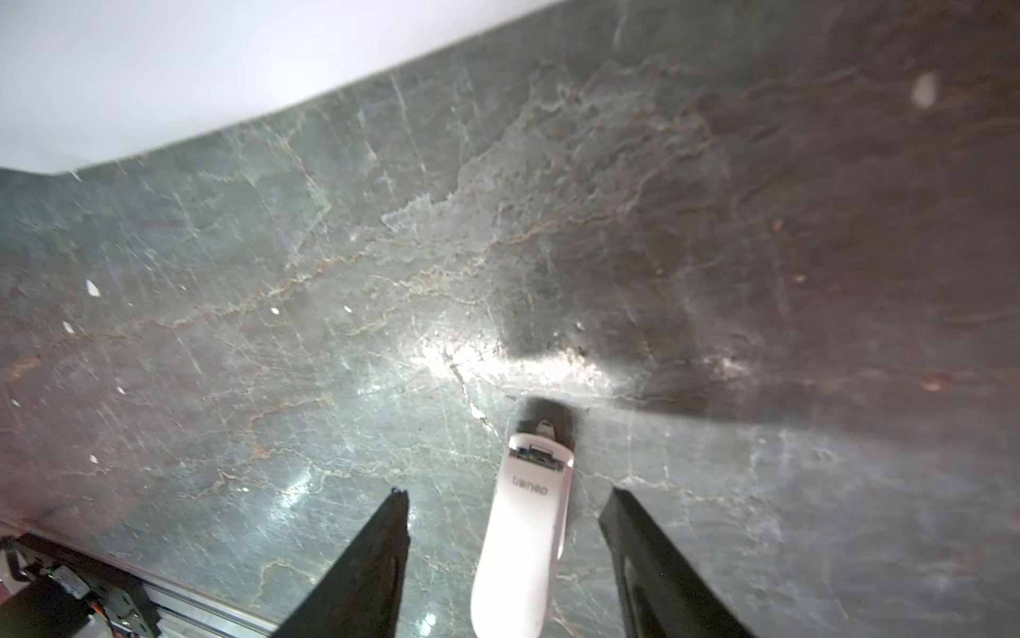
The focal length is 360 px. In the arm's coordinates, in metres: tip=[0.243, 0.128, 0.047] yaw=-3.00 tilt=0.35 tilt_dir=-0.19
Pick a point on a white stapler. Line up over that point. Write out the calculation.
White stapler: pixel (524, 546)
Going straight down, the gripper lands at: (535, 441)
Offset right in the image: about 0.002 m
Offset up in the image: about -0.023 m
Image right, in the arm's axes = (cos(yaw), sin(yaw)) = (cos(-3.00), sin(-3.00)) = (-0.990, -0.141)
Image up, in the arm's axes = (-sin(yaw), cos(yaw)) = (0.141, -0.990)
Move = offset right * image right + offset up * image up = 0.002 * (-0.990, -0.141) + (-0.023) * (0.141, -0.990) = (-0.005, 0.022) m
Target = tip + move = (0.243, 0.128) + (-0.005, 0.022) = (0.238, 0.150) m
Distance to move = sqrt((-0.005)^2 + 0.022^2) = 0.023 m
Lined up before the move (within 0.02 m)? 0.023 >= 0.02, so no
